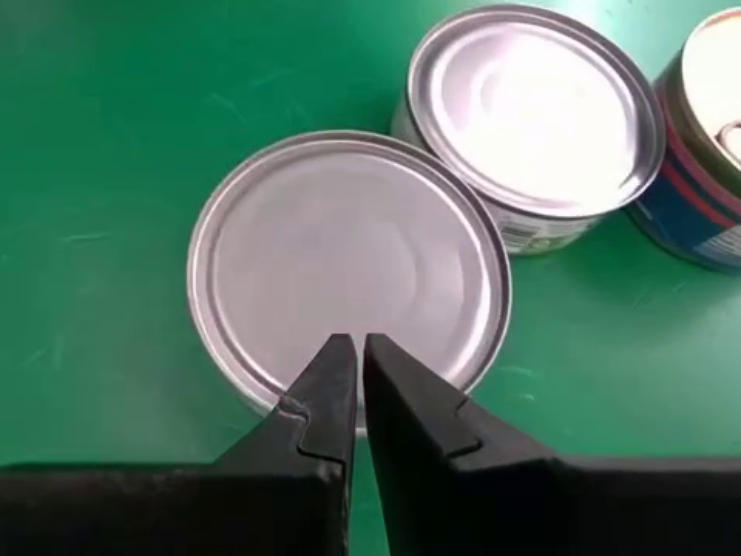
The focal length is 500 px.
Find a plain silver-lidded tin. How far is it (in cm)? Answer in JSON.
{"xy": [348, 238], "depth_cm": 13.8}
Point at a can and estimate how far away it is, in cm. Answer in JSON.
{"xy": [530, 107], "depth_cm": 16.8}
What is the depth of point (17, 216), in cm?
17.1
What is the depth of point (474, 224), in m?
0.142
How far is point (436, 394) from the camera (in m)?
0.074
